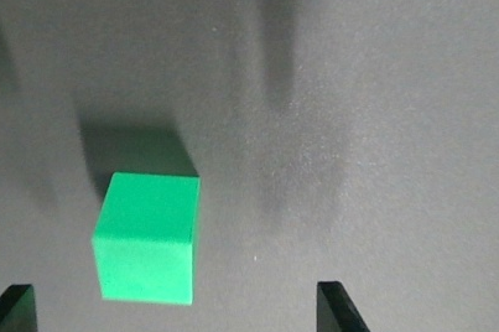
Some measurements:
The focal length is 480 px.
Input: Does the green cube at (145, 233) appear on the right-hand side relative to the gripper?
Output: no
